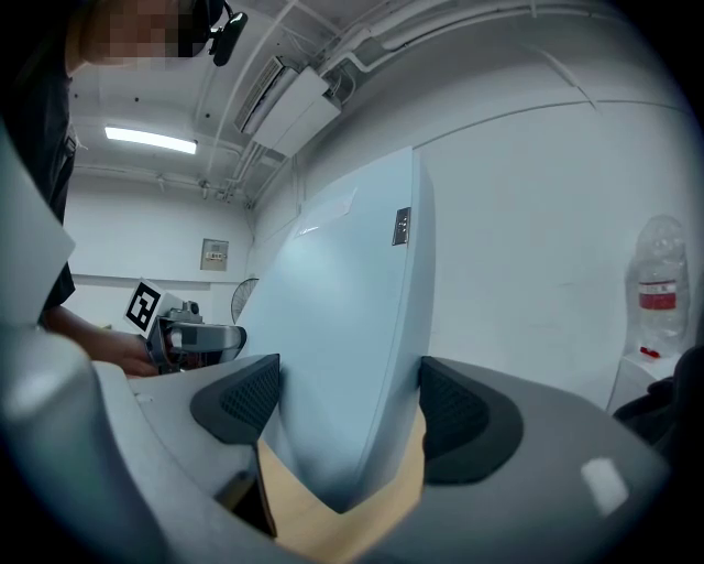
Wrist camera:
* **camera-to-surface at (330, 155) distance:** 149 cm
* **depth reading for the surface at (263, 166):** 205 cm
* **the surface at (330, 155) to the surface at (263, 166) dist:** 128 cm
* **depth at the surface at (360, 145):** 122 cm
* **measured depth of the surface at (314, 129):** 130 cm
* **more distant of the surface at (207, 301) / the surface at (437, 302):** the surface at (207, 301)
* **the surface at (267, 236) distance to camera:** 236 cm
